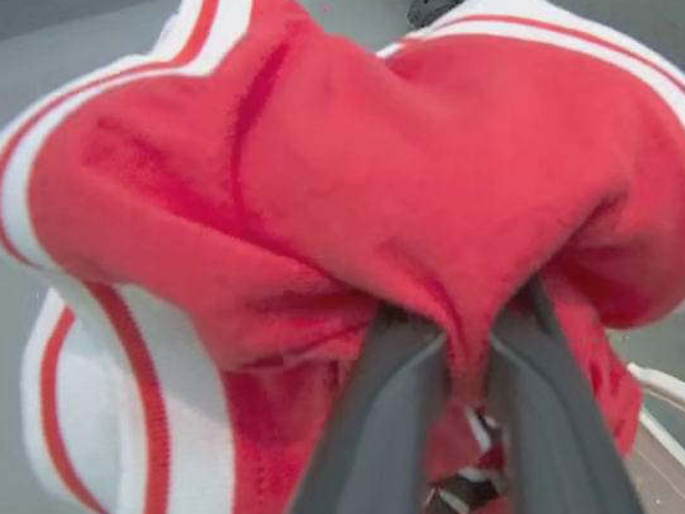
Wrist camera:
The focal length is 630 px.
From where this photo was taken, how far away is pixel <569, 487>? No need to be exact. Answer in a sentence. Looking through the camera, pixel <569, 487> is about 59 millimeters away.
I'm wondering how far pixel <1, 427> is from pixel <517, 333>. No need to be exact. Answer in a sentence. Measured in 3D, the distance from pixel <517, 333> to pixel <1, 427> is 421 millimeters.
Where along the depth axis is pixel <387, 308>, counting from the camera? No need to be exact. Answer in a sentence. In camera coordinates, pixel <387, 308> has a depth of 85 millimeters.
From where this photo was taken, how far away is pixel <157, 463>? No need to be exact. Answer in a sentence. Pixel <157, 463> lies at roughly 99 millimeters from the camera.
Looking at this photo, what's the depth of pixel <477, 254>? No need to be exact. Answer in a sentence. The z-distance from the camera to pixel <477, 254> is 79 millimeters.
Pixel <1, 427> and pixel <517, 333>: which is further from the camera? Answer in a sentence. Of pixel <1, 427> and pixel <517, 333>, the more remote from the camera is pixel <1, 427>.
